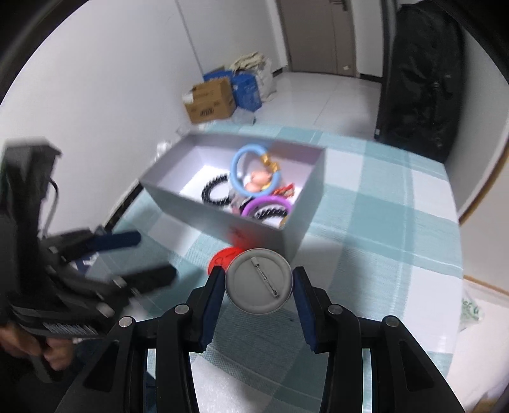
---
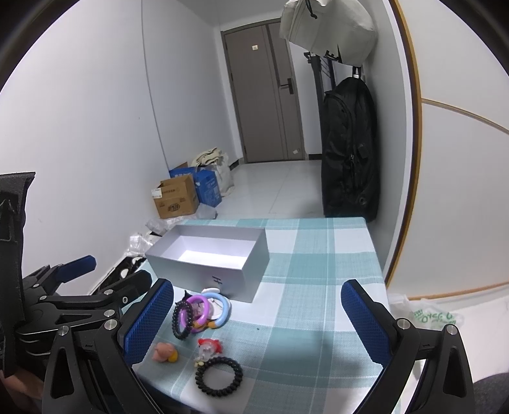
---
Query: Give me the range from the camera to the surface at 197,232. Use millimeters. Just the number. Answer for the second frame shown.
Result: 352
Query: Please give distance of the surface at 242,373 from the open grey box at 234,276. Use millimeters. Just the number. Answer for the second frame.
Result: 116
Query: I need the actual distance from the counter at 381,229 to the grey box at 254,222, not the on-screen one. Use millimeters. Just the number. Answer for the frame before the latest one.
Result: 131
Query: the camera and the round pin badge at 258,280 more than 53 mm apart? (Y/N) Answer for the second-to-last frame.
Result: Y
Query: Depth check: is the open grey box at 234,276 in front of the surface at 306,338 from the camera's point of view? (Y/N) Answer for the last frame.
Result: N
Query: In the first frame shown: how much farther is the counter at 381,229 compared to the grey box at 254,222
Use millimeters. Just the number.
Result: 42
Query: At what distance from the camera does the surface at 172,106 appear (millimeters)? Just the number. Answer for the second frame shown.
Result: 1413
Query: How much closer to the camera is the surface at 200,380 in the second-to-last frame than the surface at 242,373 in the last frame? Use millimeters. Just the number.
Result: 36
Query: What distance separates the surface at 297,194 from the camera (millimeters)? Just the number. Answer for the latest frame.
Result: 1561
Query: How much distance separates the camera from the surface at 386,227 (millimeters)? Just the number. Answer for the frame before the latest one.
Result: 166
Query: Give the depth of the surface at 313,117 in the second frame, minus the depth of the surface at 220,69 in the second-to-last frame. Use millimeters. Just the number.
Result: 1063
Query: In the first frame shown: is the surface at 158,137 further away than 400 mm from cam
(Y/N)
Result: Y
